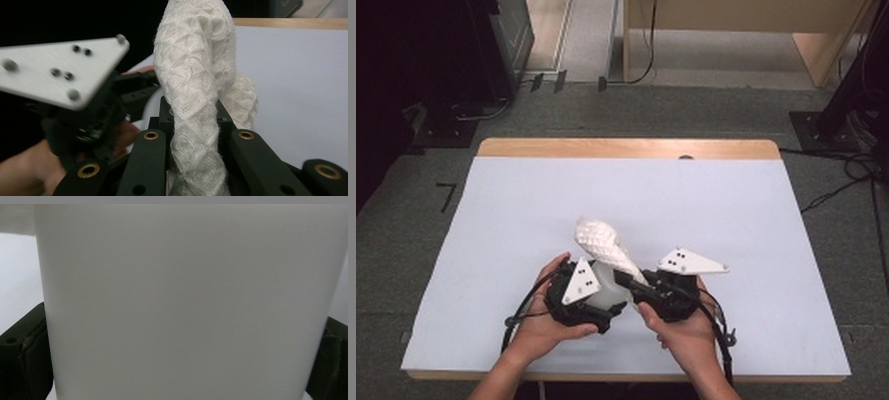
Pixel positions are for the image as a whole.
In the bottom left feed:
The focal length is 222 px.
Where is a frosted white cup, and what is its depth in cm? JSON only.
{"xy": [194, 303], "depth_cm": 5.1}
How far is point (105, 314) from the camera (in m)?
0.055
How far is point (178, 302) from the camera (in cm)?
5.2
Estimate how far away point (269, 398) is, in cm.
6.2
